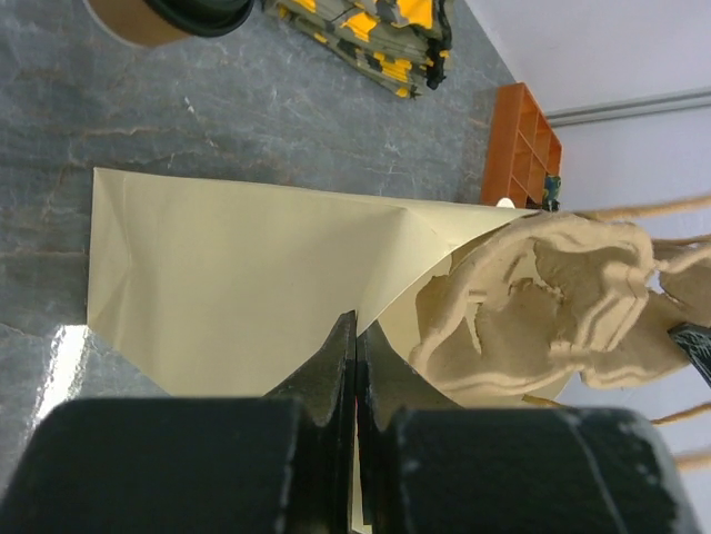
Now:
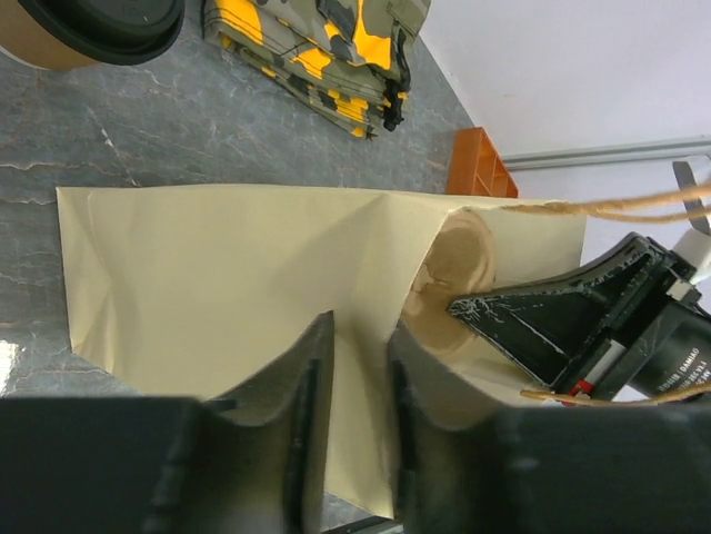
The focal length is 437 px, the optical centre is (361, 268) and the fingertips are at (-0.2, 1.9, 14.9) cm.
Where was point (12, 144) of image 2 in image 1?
[119, 112]
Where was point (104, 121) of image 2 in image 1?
[187, 90]
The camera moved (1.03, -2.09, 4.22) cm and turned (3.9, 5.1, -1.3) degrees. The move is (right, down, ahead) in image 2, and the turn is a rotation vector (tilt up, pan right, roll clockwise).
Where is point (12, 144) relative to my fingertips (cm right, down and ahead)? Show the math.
Match in image 1: (119, 112)
Lens distortion: small
With the camera's turn undone = (119, 112) rotated by (-3.9, -5.1, 1.3) degrees = (75, 131)
Disparity in x = 75 - 12 = 63 px
Pixels from centre = 75 - 361 = -286 px
Depth = (focal length × move right - pixels from centre × move ahead) / disparity = (437 × 1.03 - (-286) × 4.22) / 63 = (450.11 - (-1206.92)) / 63 = 1657.03 / 63 = 26.3 cm
Right of the camera ≈ -21.3 cm
Down from the camera ≈ -7.6 cm
From the fingertips = (right, down, depth) - fingertips = (-21.3, -7.6, 26.3) - (-0.2, 1.9, 14.9) = (-21.1, -9.5, 11.4) cm
Between the fingers? no
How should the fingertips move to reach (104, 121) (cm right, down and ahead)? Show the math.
Match in image 1: (187, 90)
Lens distortion: small
With the camera's turn undone = (187, 90) rotated by (-3.9, -5.1, 1.3) degrees = (149, 113)
Disparity in x = 149 - 104 = 45 px
Pixels from centre = 149 - 361 = -212 px
Depth = (focal length × move right - pixels from centre × move ahead) / disparity = (437 × 1.03 - (-212) × 4.22) / 45 = (450.11 - (-894.64)) / 45 = 1344.75 / 45 = 29.9 cm
Right of the camera ≈ -17.9 cm
Down from the camera ≈ -10.1 cm
From the fingertips = (right, down, depth) - fingertips = (-17.9, -10.1, 29.9) - (-0.2, 1.9, 14.9) = (-17.7, -12.0, 15.0) cm
Between the fingers? no
